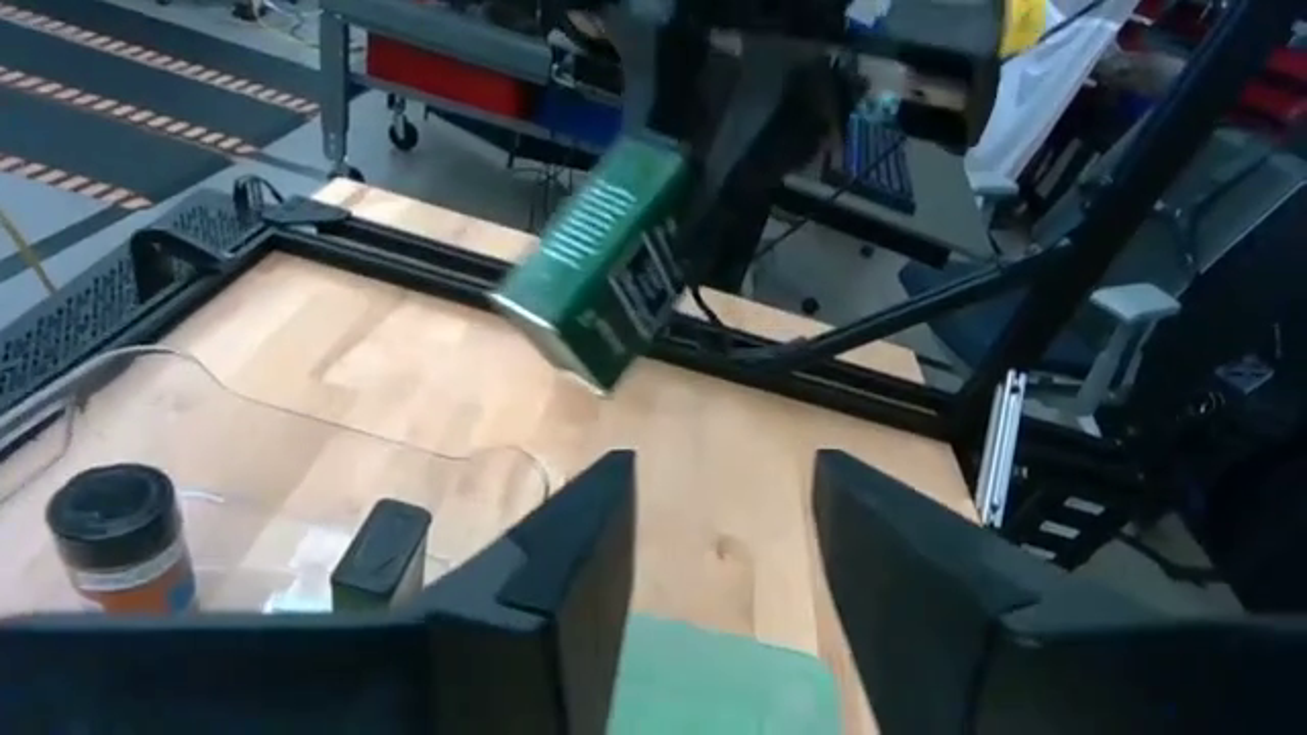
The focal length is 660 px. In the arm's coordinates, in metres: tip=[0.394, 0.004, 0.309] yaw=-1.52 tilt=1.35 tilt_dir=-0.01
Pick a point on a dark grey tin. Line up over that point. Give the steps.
Dark grey tin: pixel (378, 556)
Spot straight below the gripper: below the image
Offset right in the image ≈ -0.095 m
Offset up in the image ≈ 0.146 m
Image right, in the arm's axes = (cos(yaw), sin(yaw)) = (cos(-1.52), sin(-1.52)) = (0.051, -0.999)
Image up, in the arm's axes = (-sin(yaw), cos(yaw)) = (0.999, 0.051)
Move = offset right · image right + offset up · image up = -0.095 · (0.051, -0.999) + 0.146 · (0.999, 0.051) = (0.141, 0.102) m
Target = tip + move = (0.394, 0.004) + (0.141, 0.102) = (0.535, 0.106) m
Distance to move = √(0.141² + 0.102²) = 0.174 m
Lined up to begin with (within 0.02 m)? 0.174 ≥ 0.02, so no
